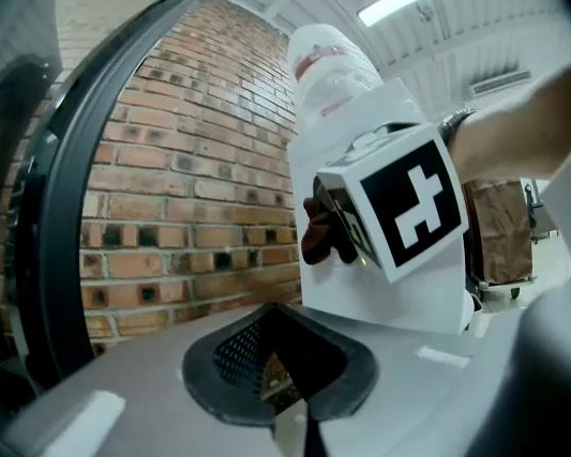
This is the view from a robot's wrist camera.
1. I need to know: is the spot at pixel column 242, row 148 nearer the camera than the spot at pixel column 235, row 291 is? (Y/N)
N
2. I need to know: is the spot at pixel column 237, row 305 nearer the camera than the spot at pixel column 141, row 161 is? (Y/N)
N
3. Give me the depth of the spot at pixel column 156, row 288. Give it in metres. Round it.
0.26
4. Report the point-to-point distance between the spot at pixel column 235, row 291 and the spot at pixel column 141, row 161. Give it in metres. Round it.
0.38
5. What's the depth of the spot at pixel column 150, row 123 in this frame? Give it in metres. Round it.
0.27
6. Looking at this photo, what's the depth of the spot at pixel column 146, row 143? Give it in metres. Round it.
0.27
